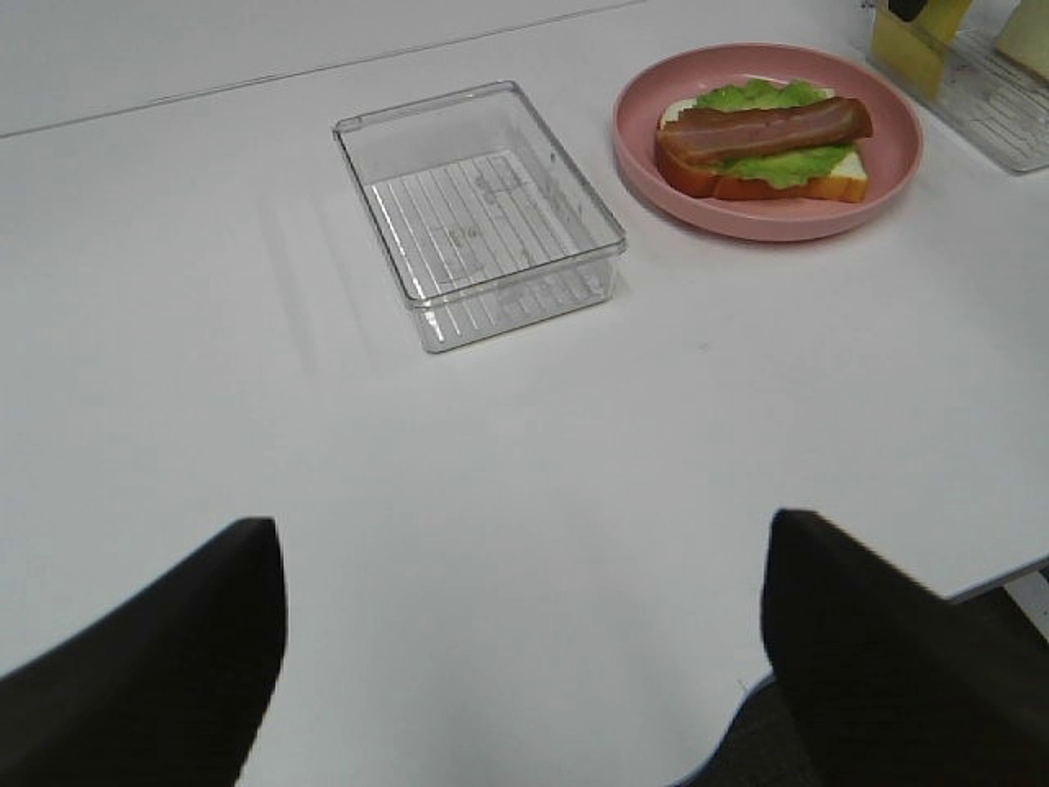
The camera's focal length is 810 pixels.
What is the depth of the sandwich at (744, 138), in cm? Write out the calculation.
Real span ≈ 13.5 cm
Edges: (656, 138), (856, 140)
Span in the image = √((856 − 656)² + (140 − 138)²) = 200 px
Distance = focal length × real span ÷ span in the image = 810 × 13.5 ÷ 200 = 54.7 cm
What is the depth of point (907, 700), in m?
0.082
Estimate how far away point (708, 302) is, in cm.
49.7
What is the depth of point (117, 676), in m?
0.076
